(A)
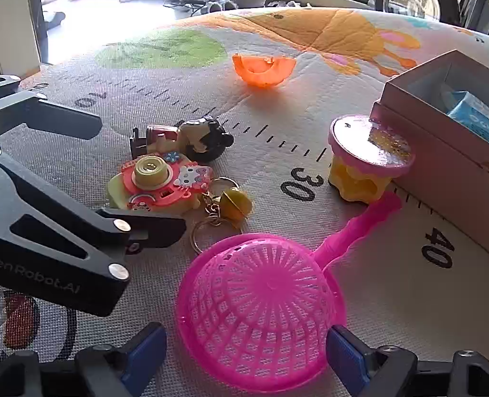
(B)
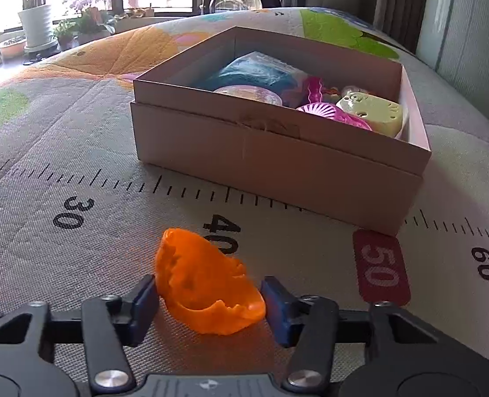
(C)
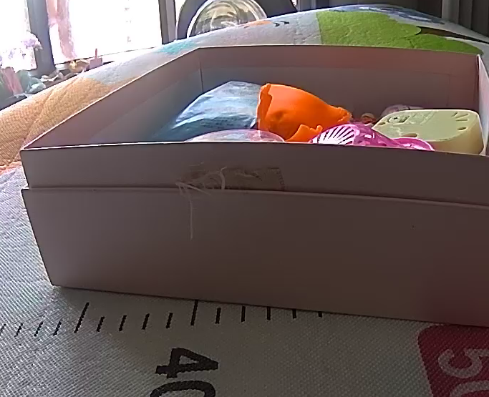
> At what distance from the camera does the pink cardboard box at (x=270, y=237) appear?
188 millimeters
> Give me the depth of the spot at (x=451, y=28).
560 millimeters
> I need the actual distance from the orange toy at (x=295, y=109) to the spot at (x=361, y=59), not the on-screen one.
87 millimeters
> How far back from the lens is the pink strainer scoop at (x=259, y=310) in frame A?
118 millimeters
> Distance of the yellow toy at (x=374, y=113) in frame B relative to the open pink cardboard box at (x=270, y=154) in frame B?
104 millimeters
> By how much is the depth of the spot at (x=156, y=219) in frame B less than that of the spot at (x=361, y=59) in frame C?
128 millimeters
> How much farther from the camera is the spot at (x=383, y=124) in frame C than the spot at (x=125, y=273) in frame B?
97 millimeters
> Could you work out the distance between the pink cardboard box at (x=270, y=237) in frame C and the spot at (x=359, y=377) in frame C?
57 millimeters
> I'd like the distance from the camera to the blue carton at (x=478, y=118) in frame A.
243 millimeters
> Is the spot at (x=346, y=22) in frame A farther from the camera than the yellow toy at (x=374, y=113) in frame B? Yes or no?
Yes
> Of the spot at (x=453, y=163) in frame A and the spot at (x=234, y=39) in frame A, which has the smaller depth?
The spot at (x=453, y=163) in frame A
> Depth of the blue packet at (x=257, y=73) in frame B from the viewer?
277 millimeters
